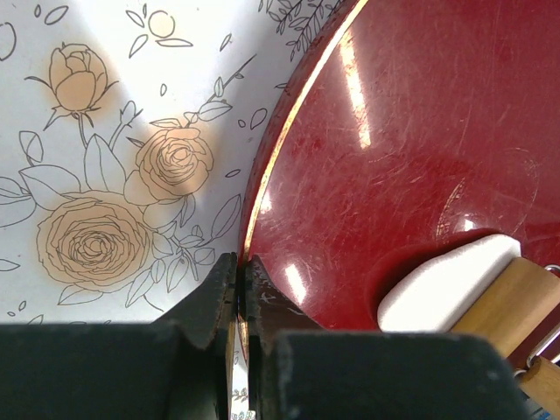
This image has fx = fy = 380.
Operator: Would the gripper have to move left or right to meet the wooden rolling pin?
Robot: Right
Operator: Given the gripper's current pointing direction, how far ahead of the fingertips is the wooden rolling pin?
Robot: 1.8 cm
